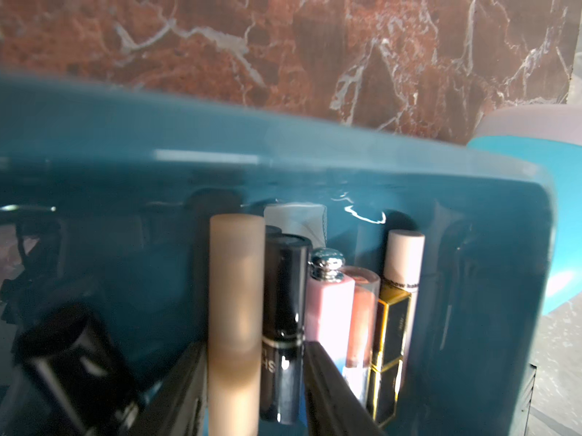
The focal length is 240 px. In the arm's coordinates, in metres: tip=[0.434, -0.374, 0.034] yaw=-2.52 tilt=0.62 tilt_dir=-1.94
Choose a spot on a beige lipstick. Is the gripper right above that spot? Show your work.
Beige lipstick: pixel (236, 302)
Where the gripper would land: (255, 354)
Offset right in the picture ≈ -0.009 m
Offset up in the picture ≈ 0.025 m
Picture right, in the arm's axes = (cos(yaw), sin(yaw)) = (cos(-2.52), sin(-2.52)) = (-0.813, -0.582)
Picture up, in the arm's axes = (-sin(yaw), cos(yaw)) = (0.582, -0.813)
Move = offset right * picture right + offset up * picture up = -0.009 * (-0.813, -0.582) + 0.025 * (0.582, -0.813) = (0.022, -0.015) m
Target = tip + move = (0.434, -0.374) + (0.022, -0.015) = (0.456, -0.389) m
Distance to move = sqrt(0.022^2 + (-0.015)^2) = 0.027 m
Lined up (within 0.02 m)? 0.027 >= 0.02, so no
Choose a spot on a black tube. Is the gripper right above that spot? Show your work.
Black tube: pixel (285, 302)
Where the gripper would land: (255, 354)
Offset right in the picture ≈ 0.013 m
Offset up in the picture ≈ 0.018 m
Picture right, in the arm's axes = (cos(yaw), sin(yaw)) = (cos(-2.52), sin(-2.52)) = (-0.813, -0.582)
Picture up, in the arm's axes = (-sin(yaw), cos(yaw)) = (0.582, -0.813)
Move = offset right * picture right + offset up * picture up = 0.013 * (-0.813, -0.582) + 0.018 * (0.582, -0.813) = (0.000, -0.022) m
Target = tip + move = (0.434, -0.374) + (0.000, -0.022) = (0.434, -0.396) m
Distance to move = sqrt(0.000^2 + (-0.022)^2) = 0.022 m
Lined up (within 0.02 m)? 0.022 >= 0.02, so no
